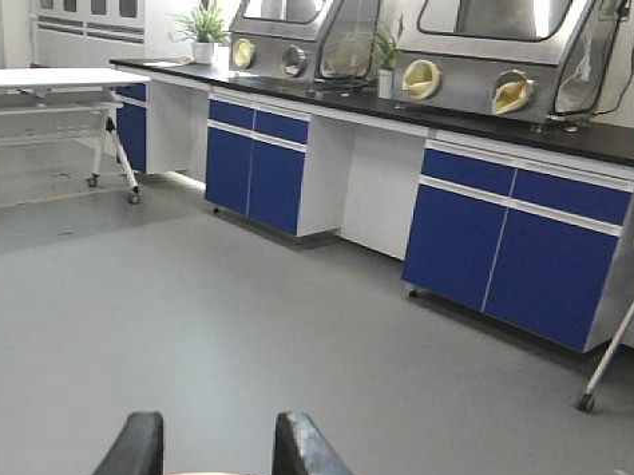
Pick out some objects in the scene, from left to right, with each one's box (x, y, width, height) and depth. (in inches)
blue and white cabinet: [115, 83, 33, 90], 167.4 in
green potted plant: [171, 0, 59, 64], 164.5 in
blue and white cabinet: [206, 95, 139, 142], 133.8 in
green potted plant: [373, 17, 30, 82], 120.8 in

